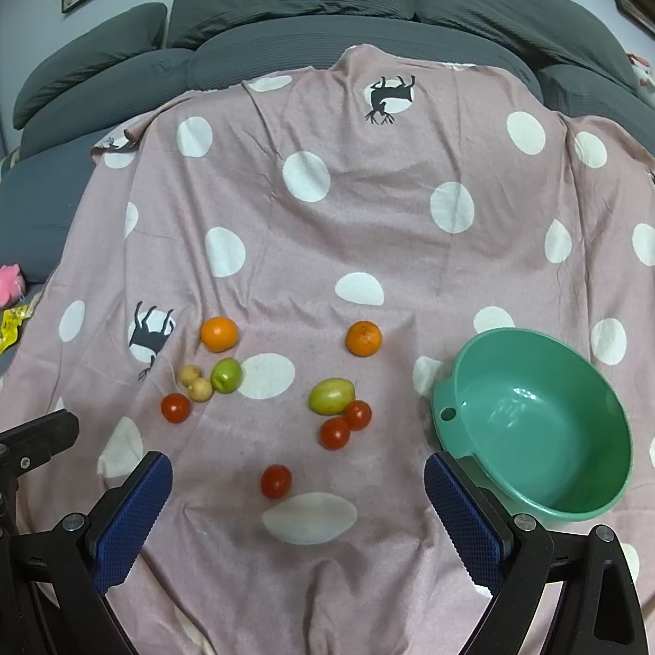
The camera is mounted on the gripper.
I'm curious how wide the orange at column 364, row 339 is.
Answer:
3.9 cm.
Of the small red tomato at column 275, row 483 and the orange at column 364, row 339, which has the smaller depth?
Answer:
The small red tomato.
Please give distance of the green bowl at column 522, row 404 from the small red tomato at column 275, row 483.
Answer:
27.4 cm.
